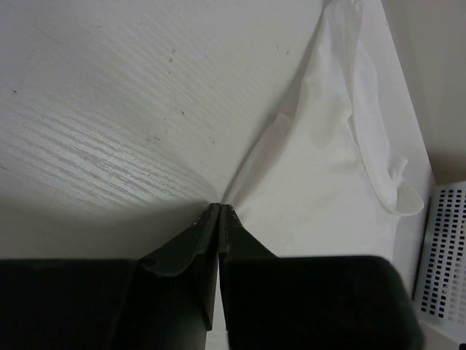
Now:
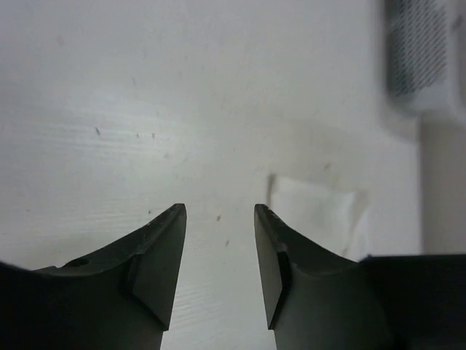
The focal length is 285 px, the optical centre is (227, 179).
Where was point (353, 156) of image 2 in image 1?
out of view
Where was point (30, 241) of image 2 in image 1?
out of view
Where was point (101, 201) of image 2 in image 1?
out of view
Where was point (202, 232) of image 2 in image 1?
out of view
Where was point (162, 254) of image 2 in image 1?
on the gripper
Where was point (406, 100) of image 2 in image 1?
[432, 320]
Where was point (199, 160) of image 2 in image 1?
out of view
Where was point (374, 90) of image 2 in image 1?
hidden
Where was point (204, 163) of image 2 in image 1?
out of view
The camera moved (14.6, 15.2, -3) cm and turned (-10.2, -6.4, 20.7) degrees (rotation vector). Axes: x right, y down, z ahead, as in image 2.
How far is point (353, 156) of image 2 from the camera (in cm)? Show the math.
Same point in image 1: out of view, so can't triangulate
Estimated depth ~ 45.4 cm
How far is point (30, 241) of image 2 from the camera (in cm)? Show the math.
Same point in image 1: out of view, so can't triangulate
Estimated depth ~ 18.1 cm
